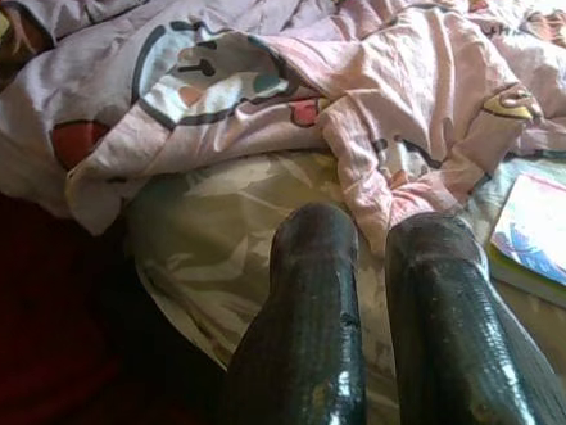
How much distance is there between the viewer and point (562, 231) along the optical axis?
434 mm

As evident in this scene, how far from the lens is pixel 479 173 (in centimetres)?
47.3

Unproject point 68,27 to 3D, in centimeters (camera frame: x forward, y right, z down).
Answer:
(56.0, -22.3, -19.3)

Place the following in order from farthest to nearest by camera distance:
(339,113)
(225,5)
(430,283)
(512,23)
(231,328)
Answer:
(512,23)
(225,5)
(231,328)
(339,113)
(430,283)

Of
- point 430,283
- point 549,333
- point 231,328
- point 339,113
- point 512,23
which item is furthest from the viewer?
point 512,23

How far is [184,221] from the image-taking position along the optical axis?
0.509m

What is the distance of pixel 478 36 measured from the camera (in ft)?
1.813

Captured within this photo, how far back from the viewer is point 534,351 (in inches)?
2.39

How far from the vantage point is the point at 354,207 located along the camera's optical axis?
446 mm

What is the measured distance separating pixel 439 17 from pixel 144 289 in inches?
18.72

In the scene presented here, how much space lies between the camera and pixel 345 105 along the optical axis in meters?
0.482

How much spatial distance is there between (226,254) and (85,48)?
10.19 inches

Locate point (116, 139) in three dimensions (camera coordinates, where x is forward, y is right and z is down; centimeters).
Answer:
(45.6, -14.2, -6.2)

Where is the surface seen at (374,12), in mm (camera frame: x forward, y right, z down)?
(758, 135, -297)

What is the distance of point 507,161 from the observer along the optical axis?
532 mm

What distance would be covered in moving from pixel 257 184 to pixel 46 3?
0.288m

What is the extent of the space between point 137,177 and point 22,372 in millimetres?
422

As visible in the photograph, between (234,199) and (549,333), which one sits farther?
(234,199)

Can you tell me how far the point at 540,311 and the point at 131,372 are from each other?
2.113 feet

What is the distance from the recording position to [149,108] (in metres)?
0.482

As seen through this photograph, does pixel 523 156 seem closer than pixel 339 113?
No

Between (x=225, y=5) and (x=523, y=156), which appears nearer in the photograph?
(x=523, y=156)

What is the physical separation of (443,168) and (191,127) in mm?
240
